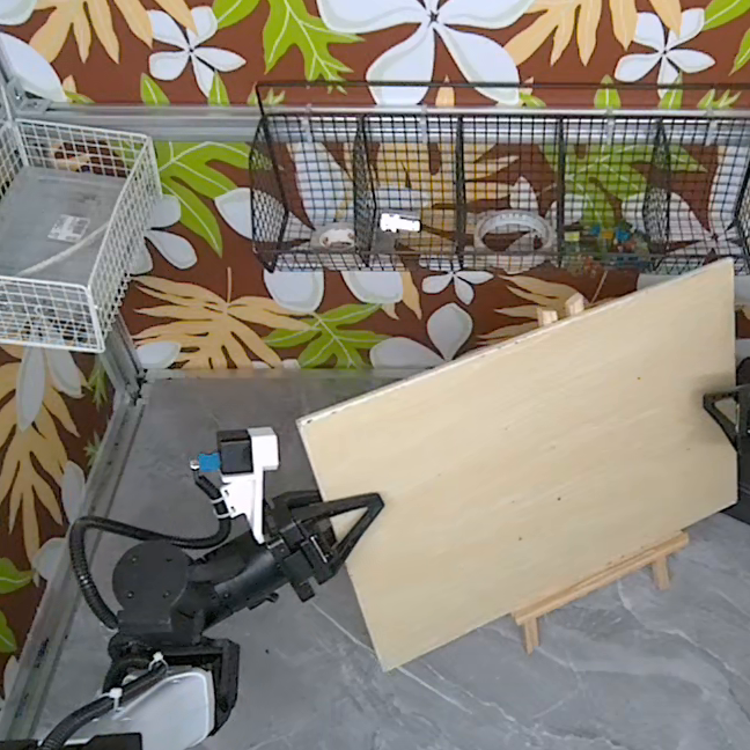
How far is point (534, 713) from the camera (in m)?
0.919
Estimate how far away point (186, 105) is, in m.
0.950
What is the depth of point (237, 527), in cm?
71.5
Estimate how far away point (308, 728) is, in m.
0.899
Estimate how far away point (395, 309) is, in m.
1.189
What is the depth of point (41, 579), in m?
1.036
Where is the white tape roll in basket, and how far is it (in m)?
(509, 229), 1.000 m
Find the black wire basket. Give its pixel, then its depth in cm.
(465, 174), 98.6 cm
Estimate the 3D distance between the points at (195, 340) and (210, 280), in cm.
11.2
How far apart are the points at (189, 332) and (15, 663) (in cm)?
49.5
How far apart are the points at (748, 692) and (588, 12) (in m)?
0.742
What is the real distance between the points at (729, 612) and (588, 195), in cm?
52.2
